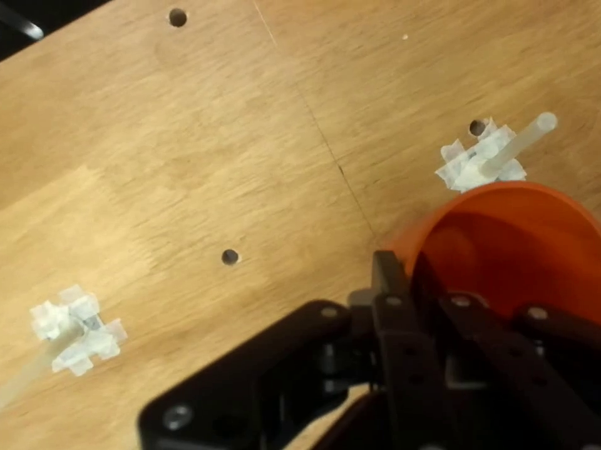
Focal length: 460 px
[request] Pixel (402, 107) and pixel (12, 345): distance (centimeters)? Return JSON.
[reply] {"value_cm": 26.3}
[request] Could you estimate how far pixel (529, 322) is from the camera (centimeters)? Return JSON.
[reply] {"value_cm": 11.5}
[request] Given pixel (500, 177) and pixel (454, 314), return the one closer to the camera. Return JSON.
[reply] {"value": "pixel (454, 314)"}
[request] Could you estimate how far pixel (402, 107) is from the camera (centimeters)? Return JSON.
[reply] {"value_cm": 25.3}
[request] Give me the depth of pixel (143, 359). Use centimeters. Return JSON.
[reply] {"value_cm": 27.5}
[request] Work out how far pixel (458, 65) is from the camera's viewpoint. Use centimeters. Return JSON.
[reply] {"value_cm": 25.0}
